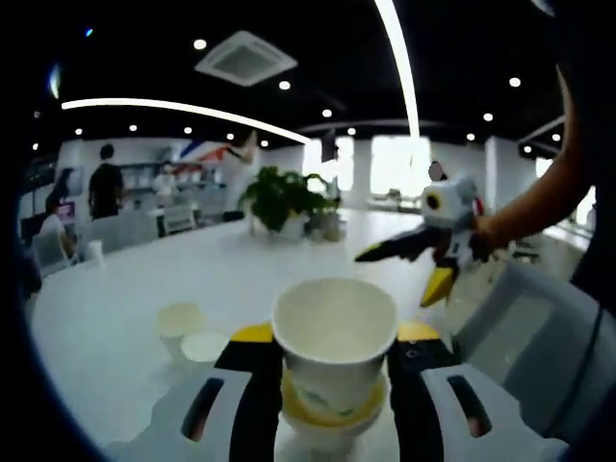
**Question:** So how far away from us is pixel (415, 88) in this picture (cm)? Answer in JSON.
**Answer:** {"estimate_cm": 257.6}

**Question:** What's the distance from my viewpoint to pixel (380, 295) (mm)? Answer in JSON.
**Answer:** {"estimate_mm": 108}

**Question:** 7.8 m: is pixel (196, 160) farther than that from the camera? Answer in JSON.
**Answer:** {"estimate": false}

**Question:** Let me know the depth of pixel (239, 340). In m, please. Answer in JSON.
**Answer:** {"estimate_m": 0.084}

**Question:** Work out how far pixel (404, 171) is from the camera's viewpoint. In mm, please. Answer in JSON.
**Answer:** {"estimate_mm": 4715}

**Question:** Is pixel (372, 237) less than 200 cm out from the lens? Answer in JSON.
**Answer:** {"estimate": true}

